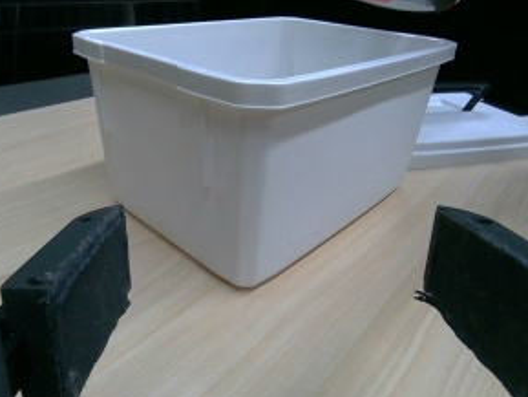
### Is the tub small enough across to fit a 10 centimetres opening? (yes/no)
no

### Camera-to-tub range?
I'd say 19.7 centimetres.

